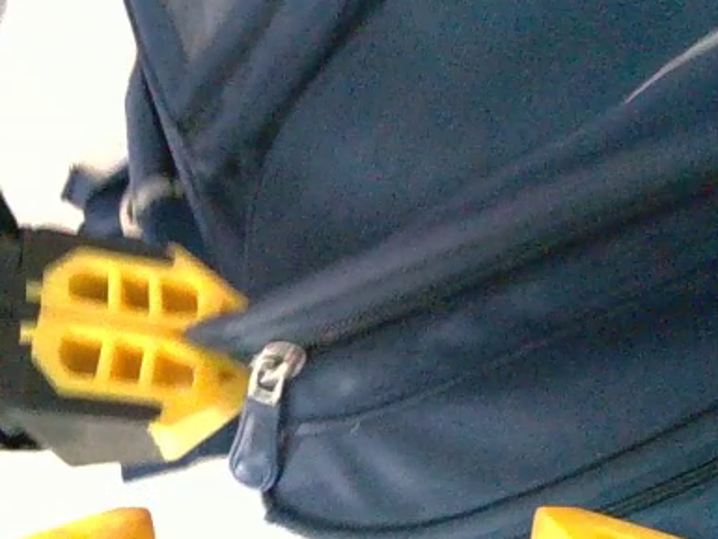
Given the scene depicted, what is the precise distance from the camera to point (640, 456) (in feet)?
0.487

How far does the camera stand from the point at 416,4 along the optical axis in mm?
253

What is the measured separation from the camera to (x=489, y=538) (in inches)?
6.22

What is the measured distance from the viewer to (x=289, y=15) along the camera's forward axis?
0.962ft

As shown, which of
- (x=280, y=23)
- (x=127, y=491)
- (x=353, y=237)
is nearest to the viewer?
(x=353, y=237)

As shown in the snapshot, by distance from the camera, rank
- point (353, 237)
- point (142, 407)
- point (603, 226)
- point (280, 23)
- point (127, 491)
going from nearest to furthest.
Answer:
1. point (603, 226)
2. point (142, 407)
3. point (353, 237)
4. point (280, 23)
5. point (127, 491)

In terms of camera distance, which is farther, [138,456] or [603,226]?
[138,456]

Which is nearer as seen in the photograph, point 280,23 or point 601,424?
point 601,424

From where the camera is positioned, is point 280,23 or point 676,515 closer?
point 676,515

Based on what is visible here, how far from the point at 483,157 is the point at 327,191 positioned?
59mm

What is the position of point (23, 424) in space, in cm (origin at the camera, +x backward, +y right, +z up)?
(-17.6, -8.2, -3.8)

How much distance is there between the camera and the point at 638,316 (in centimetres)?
15.1

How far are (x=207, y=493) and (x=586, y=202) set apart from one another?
0.289 m

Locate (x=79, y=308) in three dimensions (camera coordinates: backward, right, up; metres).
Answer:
(-0.182, -0.070, -0.010)

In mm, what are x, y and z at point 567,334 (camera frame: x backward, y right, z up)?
(-154, 44, -14)

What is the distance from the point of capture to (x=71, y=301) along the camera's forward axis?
7.19 inches

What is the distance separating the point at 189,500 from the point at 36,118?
0.330 meters

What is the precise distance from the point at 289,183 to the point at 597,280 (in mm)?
143

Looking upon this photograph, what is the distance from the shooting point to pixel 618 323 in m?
0.152

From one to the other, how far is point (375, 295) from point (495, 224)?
0.030 metres

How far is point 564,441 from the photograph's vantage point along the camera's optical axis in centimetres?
15.3

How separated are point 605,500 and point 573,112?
11.1 centimetres

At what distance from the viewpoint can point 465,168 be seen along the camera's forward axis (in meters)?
0.227
